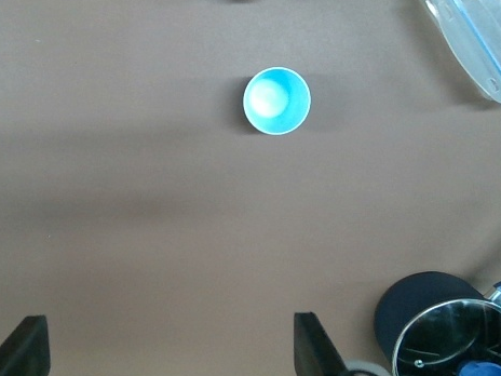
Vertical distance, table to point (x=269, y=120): 16 mm
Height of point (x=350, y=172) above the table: 0 mm
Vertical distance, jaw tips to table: 421 mm
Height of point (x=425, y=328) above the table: 41 mm
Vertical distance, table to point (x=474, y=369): 92 mm
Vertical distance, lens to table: 569 mm
